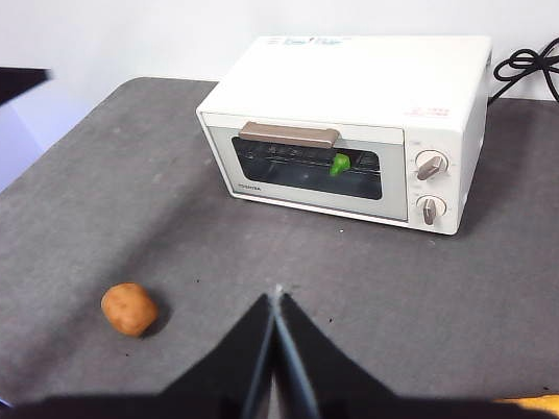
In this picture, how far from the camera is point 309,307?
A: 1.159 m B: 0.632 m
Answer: B
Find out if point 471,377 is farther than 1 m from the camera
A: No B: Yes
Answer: A
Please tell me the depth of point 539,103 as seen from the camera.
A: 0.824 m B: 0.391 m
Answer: A
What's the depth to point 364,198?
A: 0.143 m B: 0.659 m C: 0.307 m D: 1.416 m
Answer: B
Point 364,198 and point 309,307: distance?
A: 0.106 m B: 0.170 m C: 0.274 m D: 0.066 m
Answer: B
